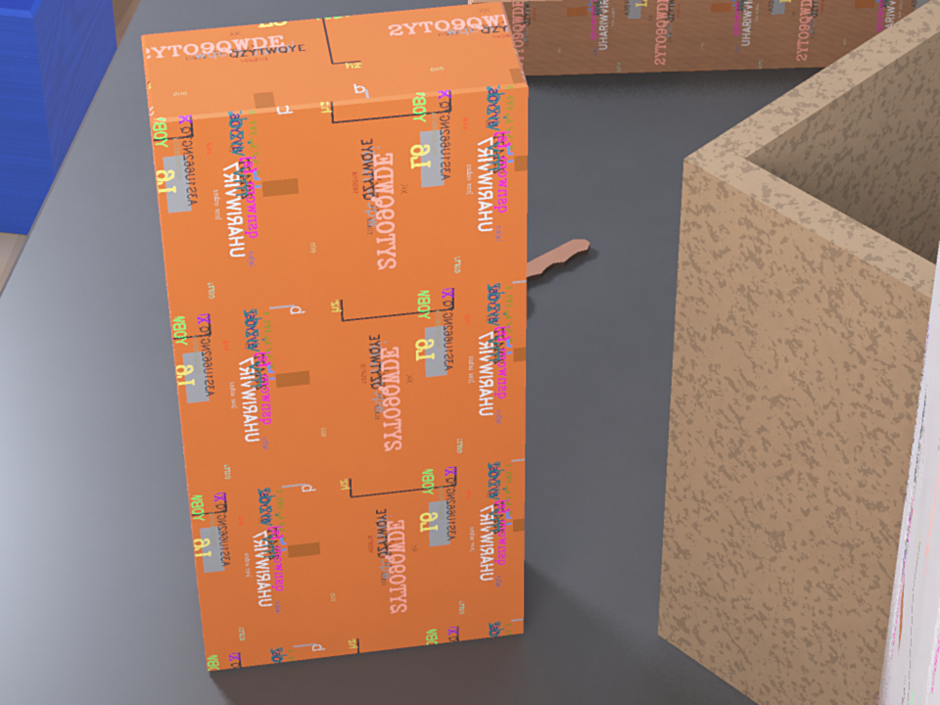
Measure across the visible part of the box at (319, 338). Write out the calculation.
Physical size ≈ 9.1 cm
Edge pixels: (173, 353), (525, 317)
Apparent size = √((525 − 173)² + (353 − 317)²) = 354 px
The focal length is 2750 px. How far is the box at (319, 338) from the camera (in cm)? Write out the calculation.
Distance = focal length × physical size / apparent size = 2750 × 9.1 / 354 = 70.7 cm
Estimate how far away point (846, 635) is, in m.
0.724
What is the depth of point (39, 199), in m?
2.262
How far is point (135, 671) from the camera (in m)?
0.780
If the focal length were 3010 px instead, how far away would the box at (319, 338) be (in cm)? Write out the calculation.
Distance = focal length × physical size / apparent size = 3010 × 9.1 / 354 = 77.4 cm
